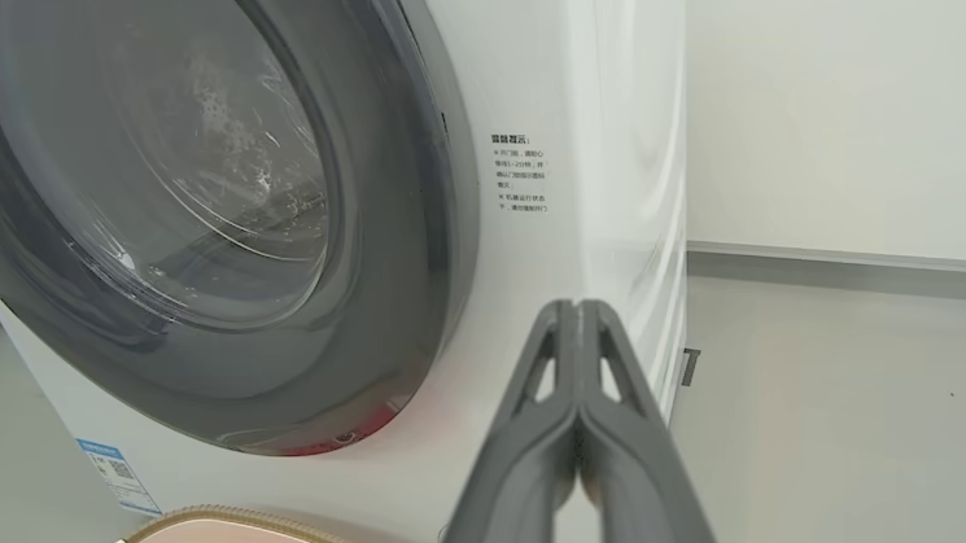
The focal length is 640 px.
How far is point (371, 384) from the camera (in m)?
0.404
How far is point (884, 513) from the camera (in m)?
0.655
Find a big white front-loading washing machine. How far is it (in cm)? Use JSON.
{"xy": [267, 33], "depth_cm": 32.0}
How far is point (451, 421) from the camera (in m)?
0.473
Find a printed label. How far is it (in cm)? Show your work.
Location: (520, 160)
Endpoints: (518, 134), (520, 213)
Size in the image = √((520 − 518)² + (213 − 134)²) = 79 px
Actual size ≈ 4.4 cm
Distance = focal length × actual size ÷ size in the image = 640 × 4.4 ÷ 79 = 35.6 cm
